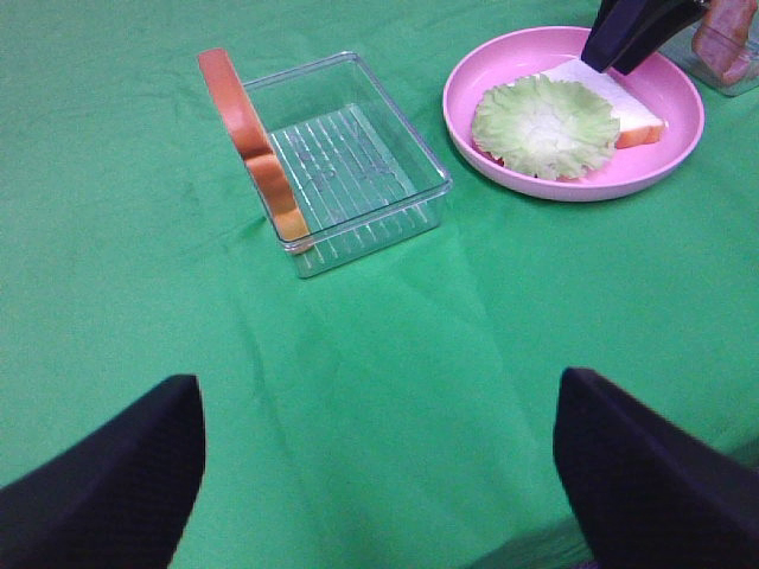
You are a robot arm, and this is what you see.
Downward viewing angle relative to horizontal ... 55 deg
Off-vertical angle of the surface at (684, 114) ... 44 deg
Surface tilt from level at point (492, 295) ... 0 deg
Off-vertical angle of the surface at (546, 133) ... 86 deg
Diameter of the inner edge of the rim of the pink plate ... 20.2 centimetres
